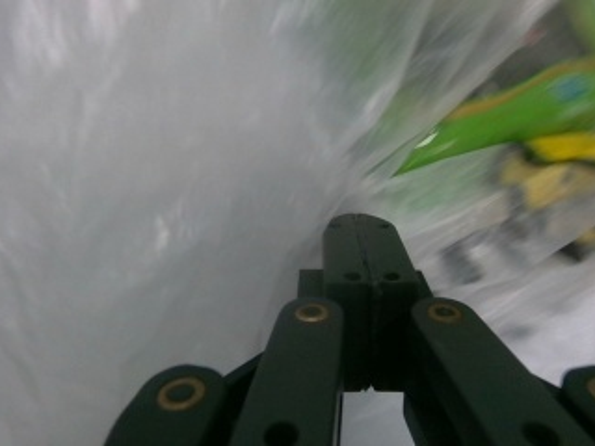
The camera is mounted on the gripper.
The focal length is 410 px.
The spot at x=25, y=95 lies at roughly 12.9 centimetres from the camera.
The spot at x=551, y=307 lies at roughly 13.7 centimetres from the camera.
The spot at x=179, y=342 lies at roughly 10.9 centimetres from the camera.
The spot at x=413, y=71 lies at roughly 13.3 centimetres from the camera.
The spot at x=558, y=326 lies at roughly 13.5 centimetres from the camera.
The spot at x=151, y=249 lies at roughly 11.0 centimetres from the camera.
